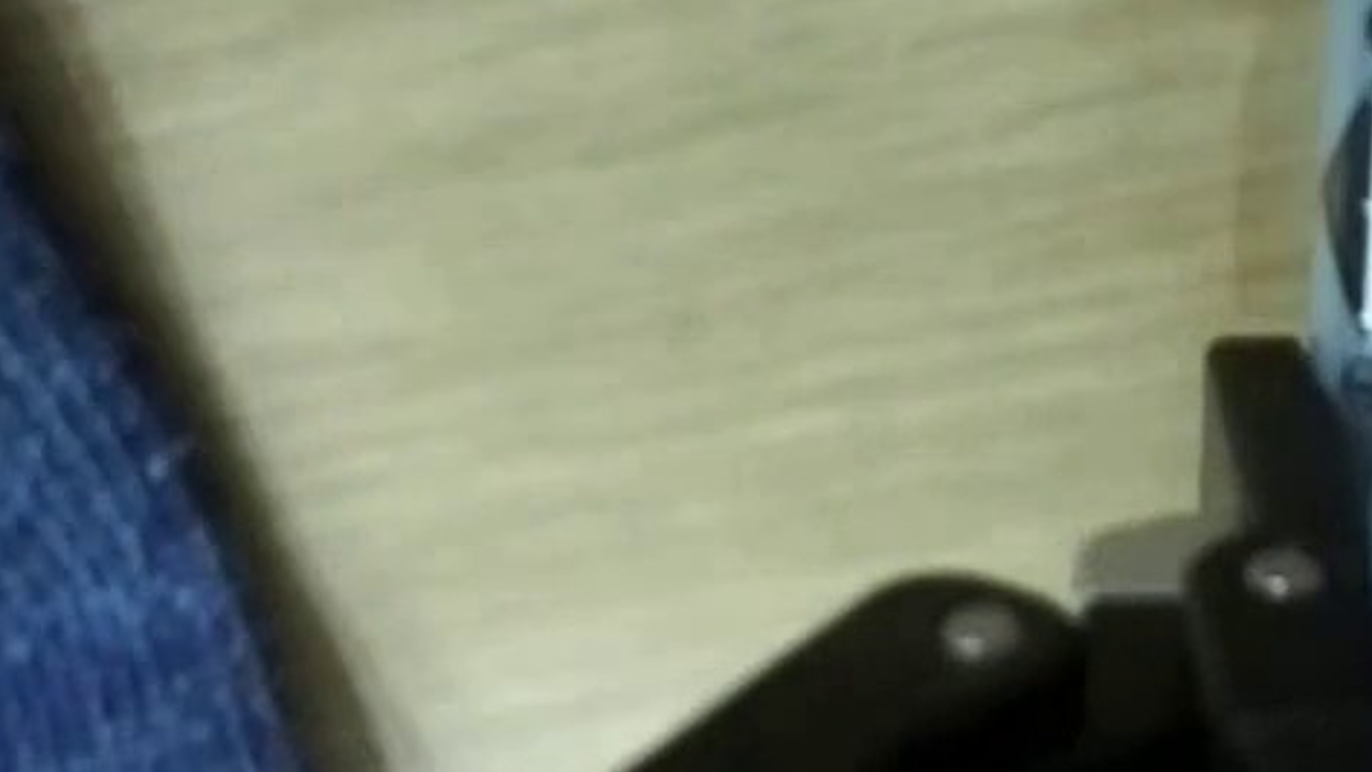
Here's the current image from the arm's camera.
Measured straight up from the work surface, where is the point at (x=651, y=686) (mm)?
0 mm

